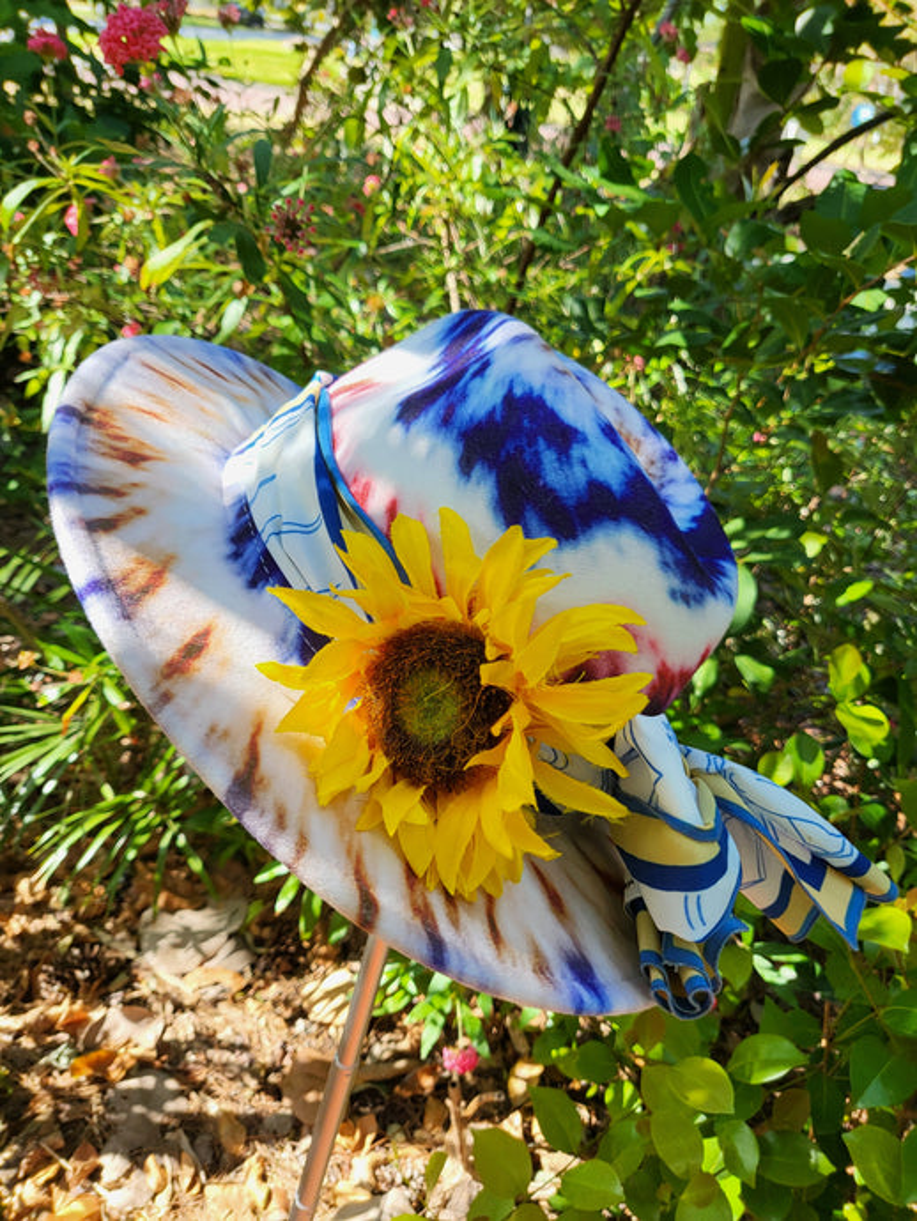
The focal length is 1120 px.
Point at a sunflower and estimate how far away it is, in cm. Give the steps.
Position in the image: (457, 699)
Edge pixels: (358, 533), (546, 859)
Apparent span = √((546 - 358)² + (859 - 533)²) = 376 px
Real span ≈ 14.4 cm
Depth = focal length × real span / apparent span = 1120 × 14.4 / 376 = 42.9 cm
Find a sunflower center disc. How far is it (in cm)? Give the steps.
Position in the image: (432, 703)
Edge pixels: (431, 622), (436, 788)
Apparent span = √((436 - 431)² + (788 - 622)²) = 166 px
Real span ≈ 6.4 cm
Depth = focal length × real span / apparent span = 1120 × 6.4 / 166 = 43.2 cm
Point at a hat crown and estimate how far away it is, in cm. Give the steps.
Position in the image: (500, 478)
Edge pixels: (284, 407), (733, 560)
Apparent span = √((733 - 284)² + (560 - 407)²) = 474 px
Real span ≈ 20.1 cm
Depth = focal length × real span / apparent span = 1120 × 20.1 / 474 = 47.5 cm
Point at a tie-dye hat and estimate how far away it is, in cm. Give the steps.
Position in the image: (438, 652)
Edge pixels: (98, 354), (848, 935)
Apparent span = √((848 - 98)² + (935 - 354)²) = 949 px
Real span ≈ 38.9 cm
Depth = focal length × real span / apparent span = 1120 × 38.9 / 949 = 45.9 cm
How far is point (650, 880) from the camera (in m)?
0.46
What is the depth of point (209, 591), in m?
0.49
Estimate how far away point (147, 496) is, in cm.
52.0
